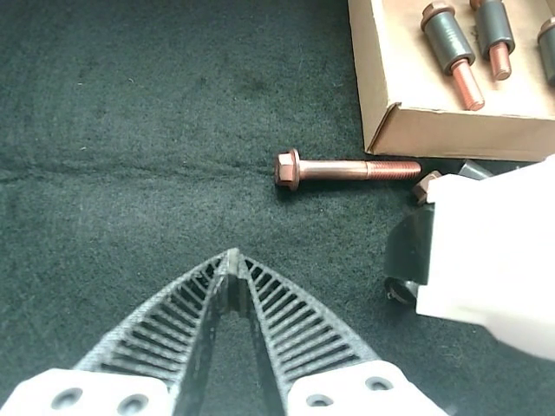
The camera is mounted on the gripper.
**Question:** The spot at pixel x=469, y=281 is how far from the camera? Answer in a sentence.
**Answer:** It's roughly 96 mm from the lens.

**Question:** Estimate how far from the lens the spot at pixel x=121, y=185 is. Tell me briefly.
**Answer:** About 183 mm from the camera.

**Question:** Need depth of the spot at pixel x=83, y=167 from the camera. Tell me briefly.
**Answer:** 185 mm, roughly.

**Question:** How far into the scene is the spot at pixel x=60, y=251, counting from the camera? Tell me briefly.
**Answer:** Roughly 168 mm.

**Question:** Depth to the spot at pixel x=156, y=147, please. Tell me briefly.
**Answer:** Close to 194 mm.

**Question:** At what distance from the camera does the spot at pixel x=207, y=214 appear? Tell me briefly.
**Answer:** Roughly 181 mm from the viewpoint.

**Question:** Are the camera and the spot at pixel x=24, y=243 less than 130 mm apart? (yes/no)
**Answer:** No.

